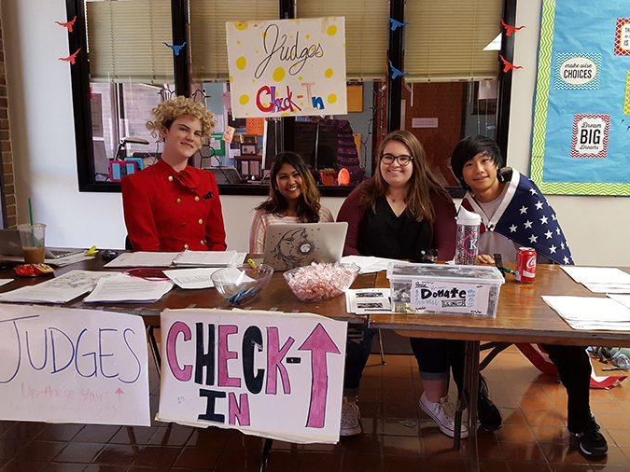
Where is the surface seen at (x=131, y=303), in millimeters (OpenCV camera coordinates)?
(-510, 189, 1589)

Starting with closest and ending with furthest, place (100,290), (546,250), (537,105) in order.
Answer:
(100,290)
(546,250)
(537,105)

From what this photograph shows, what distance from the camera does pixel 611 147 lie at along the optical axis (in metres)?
3.10

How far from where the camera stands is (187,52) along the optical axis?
3490 millimetres

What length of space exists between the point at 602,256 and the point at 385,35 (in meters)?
1.85

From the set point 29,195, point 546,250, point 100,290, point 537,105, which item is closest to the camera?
point 100,290

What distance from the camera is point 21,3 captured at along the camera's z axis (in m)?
3.51

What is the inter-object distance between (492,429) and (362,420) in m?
0.52

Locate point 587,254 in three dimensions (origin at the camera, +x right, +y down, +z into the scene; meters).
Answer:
(1.64, 0.11, 3.25)

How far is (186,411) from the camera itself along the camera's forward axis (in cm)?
157

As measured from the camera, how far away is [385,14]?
130 inches

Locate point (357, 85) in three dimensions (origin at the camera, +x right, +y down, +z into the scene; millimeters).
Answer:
(260, -926, 3418)

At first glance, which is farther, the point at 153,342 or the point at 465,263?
the point at 153,342

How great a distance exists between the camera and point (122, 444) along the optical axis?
213 cm

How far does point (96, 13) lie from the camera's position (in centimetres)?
354

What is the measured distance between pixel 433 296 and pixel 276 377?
0.48 metres

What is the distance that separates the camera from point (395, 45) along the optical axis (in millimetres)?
3281

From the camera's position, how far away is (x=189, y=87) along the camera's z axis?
352 centimetres

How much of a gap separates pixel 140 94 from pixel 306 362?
2.66 metres

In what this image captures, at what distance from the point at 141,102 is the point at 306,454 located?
2.52 meters

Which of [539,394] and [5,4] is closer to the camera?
[539,394]

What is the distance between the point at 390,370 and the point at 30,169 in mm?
2634
